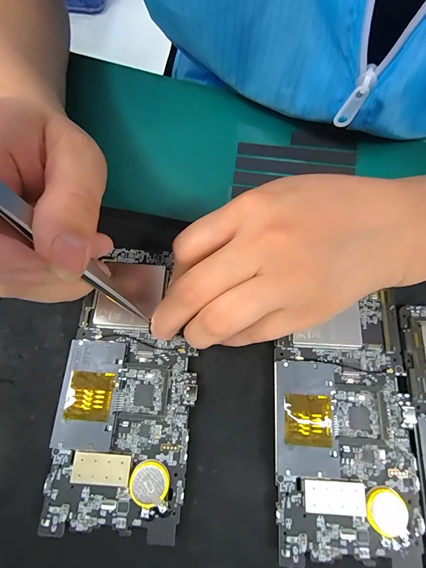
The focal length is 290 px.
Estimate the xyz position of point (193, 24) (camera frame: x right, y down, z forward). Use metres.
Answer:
(-0.012, -0.166, 0.184)

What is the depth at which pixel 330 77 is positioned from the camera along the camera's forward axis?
0.179 meters

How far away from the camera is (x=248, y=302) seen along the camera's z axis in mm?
129

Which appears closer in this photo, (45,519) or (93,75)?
(45,519)

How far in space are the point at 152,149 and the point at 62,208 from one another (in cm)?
14.8

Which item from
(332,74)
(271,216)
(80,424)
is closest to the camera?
(271,216)

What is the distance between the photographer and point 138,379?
0.548 feet

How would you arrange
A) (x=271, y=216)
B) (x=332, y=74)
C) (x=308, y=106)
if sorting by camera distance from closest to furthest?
(x=271, y=216)
(x=332, y=74)
(x=308, y=106)

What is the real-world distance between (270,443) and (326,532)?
46mm

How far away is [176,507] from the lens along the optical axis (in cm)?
14.7

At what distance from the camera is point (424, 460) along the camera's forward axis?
5.87 inches

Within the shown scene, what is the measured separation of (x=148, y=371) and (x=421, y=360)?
15.8 cm

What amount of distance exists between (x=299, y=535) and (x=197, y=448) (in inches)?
2.49

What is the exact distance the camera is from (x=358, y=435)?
0.510 ft

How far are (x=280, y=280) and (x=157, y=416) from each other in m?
0.103

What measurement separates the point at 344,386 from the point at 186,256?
11.4 centimetres

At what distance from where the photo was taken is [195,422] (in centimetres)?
16.4

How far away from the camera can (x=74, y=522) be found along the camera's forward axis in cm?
14.5

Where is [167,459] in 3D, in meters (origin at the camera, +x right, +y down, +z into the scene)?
(-0.024, 0.094, 0.154)

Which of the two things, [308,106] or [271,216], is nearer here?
[271,216]

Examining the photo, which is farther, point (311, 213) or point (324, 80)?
point (324, 80)

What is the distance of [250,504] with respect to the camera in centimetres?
15.3

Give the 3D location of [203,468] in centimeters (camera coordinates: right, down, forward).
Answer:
(-0.5, 10.2, 15.9)
